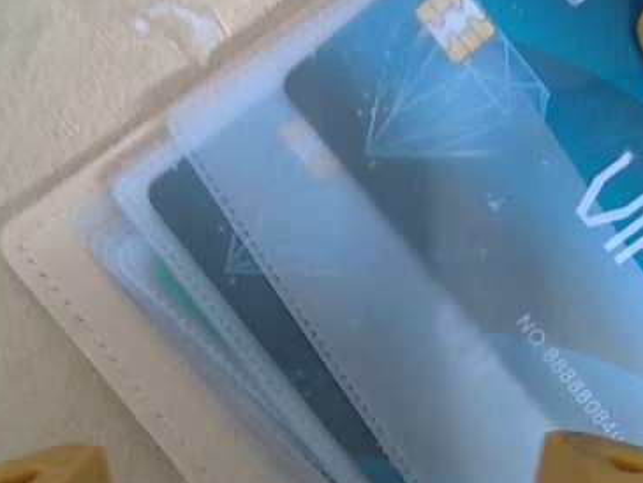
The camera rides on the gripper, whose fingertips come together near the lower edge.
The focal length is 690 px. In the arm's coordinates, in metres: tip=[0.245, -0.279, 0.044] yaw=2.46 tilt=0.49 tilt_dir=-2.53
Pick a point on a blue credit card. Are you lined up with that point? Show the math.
Blue credit card: pixel (583, 203)
Spot straight below the gripper: (299, 424)
Offset right in the image ≈ 0.045 m
Offset up in the image ≈ 0.037 m
Image right, in the arm's axes = (cos(yaw), sin(yaw)) = (cos(2.46), sin(2.46)) = (-0.777, 0.630)
Image up, in the arm's axes = (-sin(yaw), cos(yaw)) = (-0.630, -0.777)
Move = offset right × image right + offset up × image up = 0.045 × (-0.777, 0.630) + 0.037 × (-0.630, -0.777) = (-0.058, 0.000) m
New position = tip + move = (0.245, -0.279) + (-0.058, 0.000) = (0.187, -0.279) m
Length of the move = √((-0.058)² + 0.000²) = 0.058 m
Lined up (within 0.02 m)? 0.058 ≥ 0.02, so no
